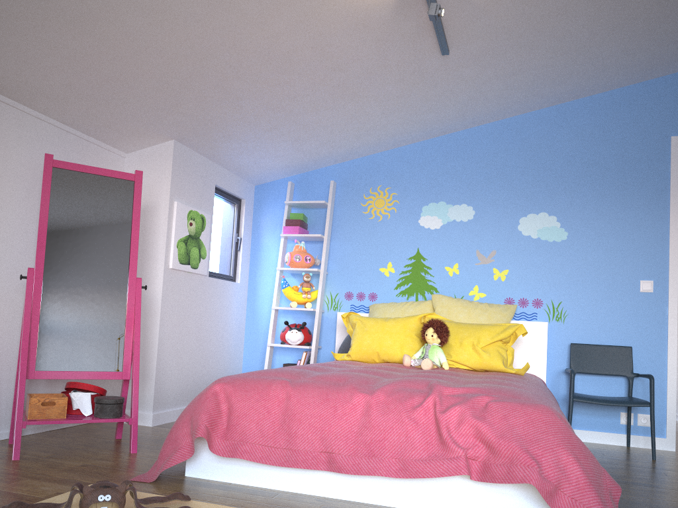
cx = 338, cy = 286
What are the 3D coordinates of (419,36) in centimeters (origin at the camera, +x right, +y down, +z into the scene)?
(42, -131, 306)

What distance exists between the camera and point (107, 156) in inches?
148

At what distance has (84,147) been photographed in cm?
356

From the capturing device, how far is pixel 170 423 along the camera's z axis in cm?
384

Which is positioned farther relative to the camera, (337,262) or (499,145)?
(337,262)

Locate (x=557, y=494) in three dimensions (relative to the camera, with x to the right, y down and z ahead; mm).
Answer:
(744, 709, 1995)

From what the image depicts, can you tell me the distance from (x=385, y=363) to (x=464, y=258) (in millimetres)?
1173

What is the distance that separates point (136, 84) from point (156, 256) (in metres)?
1.12

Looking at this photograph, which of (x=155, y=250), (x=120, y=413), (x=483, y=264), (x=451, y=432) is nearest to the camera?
(x=451, y=432)

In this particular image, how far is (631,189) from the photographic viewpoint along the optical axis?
4.08 m

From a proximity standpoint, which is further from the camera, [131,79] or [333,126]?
[333,126]

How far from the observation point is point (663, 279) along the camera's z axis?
3976 millimetres

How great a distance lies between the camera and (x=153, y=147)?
12.7 ft

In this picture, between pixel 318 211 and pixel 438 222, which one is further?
pixel 318 211

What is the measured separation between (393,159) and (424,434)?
2.87 metres

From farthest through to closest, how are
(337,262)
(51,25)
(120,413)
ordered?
(337,262) → (120,413) → (51,25)

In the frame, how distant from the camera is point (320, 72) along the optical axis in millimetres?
3268

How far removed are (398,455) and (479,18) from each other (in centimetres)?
221

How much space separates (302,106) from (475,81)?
1103mm

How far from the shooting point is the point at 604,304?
4.07 metres

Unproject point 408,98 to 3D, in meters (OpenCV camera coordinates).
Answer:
(0.45, -1.21, 3.77)

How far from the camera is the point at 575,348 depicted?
403 cm

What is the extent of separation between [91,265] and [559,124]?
3.32 metres
